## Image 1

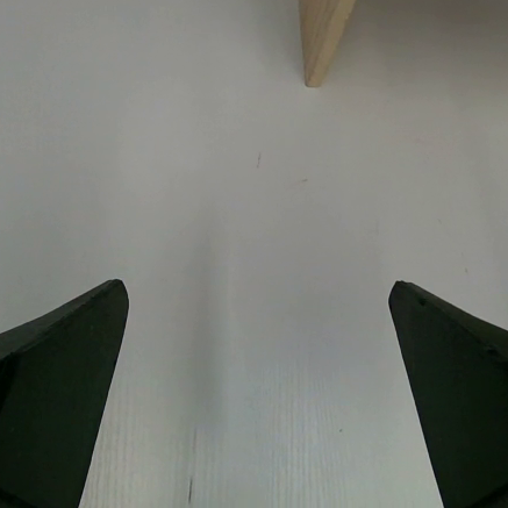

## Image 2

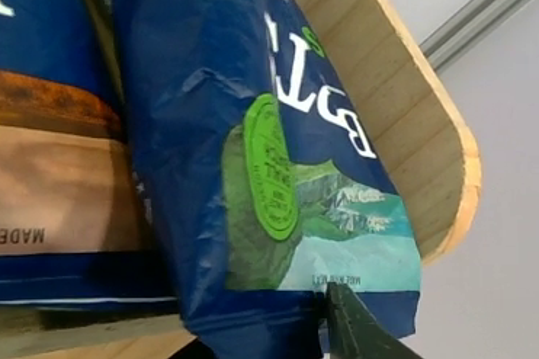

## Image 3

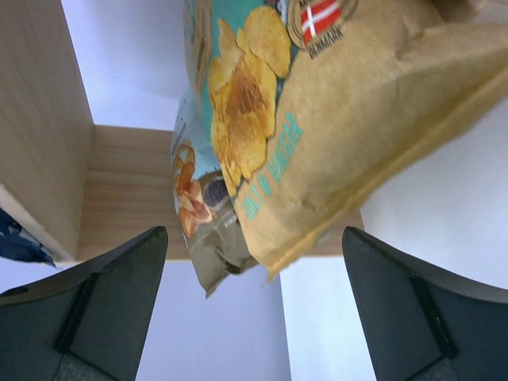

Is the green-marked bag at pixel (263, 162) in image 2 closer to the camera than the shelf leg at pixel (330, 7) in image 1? Yes
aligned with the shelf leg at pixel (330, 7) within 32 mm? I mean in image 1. No
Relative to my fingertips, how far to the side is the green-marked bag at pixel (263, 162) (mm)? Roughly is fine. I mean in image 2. Left by 7 mm
